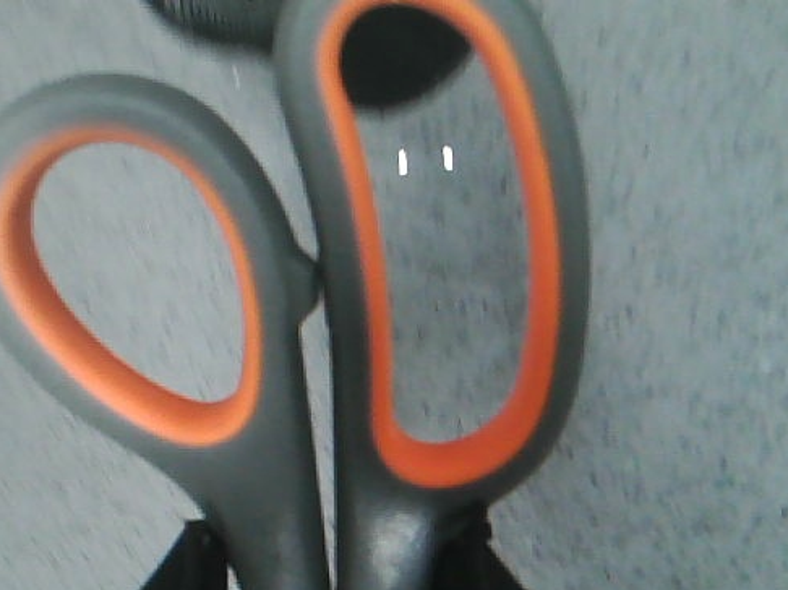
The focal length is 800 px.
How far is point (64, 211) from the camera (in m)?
0.378
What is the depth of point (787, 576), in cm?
25.2
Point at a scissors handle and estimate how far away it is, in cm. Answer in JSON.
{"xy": [239, 453], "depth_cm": 11.0}
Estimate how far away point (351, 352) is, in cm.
10.7
